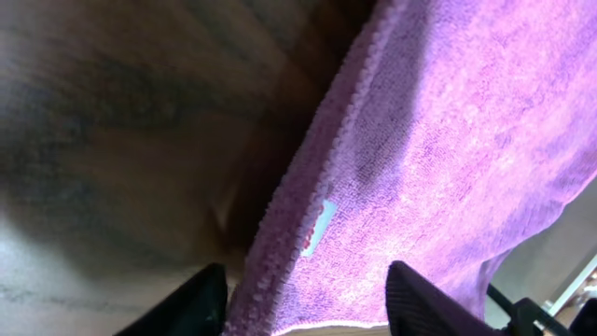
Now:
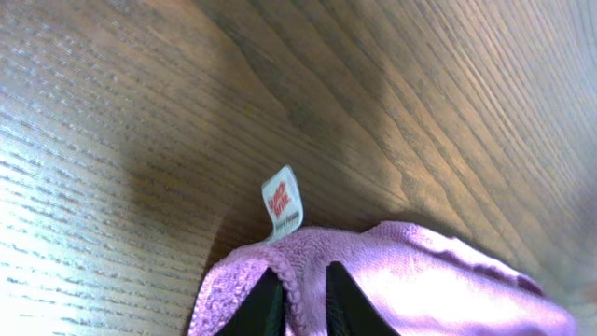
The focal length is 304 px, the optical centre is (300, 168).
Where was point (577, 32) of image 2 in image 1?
out of view
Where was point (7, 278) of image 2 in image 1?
out of view
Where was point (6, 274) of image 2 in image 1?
out of view
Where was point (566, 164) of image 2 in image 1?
out of view
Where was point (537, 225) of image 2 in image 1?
out of view
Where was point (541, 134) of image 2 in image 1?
out of view
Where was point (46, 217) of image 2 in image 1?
out of view
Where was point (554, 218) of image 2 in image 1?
out of view
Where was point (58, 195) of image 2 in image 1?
out of view
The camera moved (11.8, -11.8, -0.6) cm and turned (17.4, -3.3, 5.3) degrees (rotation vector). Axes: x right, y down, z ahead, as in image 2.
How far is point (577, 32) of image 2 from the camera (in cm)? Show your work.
Match in image 1: out of view, so can't triangulate
Estimated depth ≈ 24.1 cm
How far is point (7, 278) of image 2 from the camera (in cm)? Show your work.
Match in image 1: out of view, so can't triangulate
Estimated depth ≈ 9.1 cm
